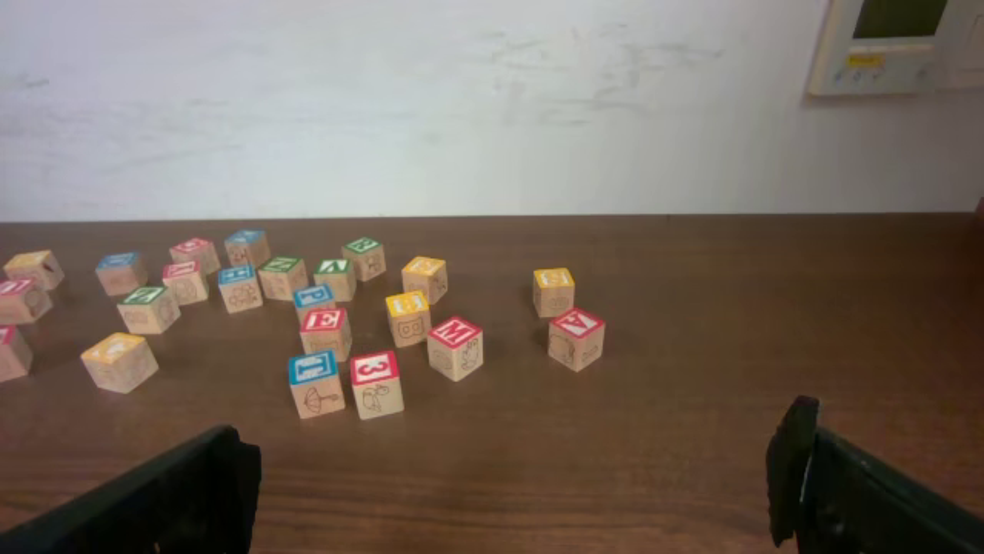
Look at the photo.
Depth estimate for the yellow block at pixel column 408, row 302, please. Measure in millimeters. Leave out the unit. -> 402
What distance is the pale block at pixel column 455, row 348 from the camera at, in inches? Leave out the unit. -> 13.8
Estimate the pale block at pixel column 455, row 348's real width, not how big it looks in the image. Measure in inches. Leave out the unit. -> 1.6
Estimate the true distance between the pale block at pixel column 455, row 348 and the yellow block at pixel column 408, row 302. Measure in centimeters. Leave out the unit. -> 7.2
